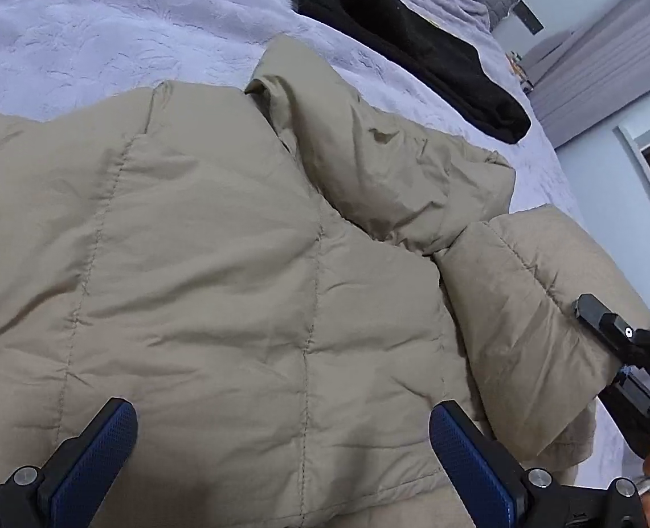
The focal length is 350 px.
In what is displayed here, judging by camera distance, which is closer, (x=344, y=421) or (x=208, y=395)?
(x=208, y=395)

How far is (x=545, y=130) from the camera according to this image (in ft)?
4.419

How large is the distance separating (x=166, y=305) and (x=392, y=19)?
1.540 ft

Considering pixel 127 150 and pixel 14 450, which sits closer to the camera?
pixel 14 450

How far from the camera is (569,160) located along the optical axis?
131.5 centimetres

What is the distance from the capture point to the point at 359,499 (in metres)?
0.143

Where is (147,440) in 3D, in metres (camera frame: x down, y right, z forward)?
(0.061, -0.061, 0.100)

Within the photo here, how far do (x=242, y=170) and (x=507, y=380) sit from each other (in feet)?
0.638

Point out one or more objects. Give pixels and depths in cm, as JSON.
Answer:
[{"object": "puffer jacket", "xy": [176, 275], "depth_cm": 12.7}, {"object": "black garment", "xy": [421, 43], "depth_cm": 46.3}]

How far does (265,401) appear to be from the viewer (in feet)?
0.433

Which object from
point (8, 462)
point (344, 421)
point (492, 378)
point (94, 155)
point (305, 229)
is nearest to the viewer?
point (8, 462)

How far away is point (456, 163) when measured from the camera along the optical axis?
0.253 metres

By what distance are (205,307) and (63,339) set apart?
2.29 inches

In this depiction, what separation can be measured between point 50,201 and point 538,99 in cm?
196.9

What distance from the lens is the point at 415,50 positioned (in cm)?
43.9

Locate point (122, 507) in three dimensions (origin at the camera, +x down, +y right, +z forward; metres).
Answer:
(0.083, -0.068, 0.084)

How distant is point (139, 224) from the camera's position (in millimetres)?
123

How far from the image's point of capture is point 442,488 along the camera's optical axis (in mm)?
178
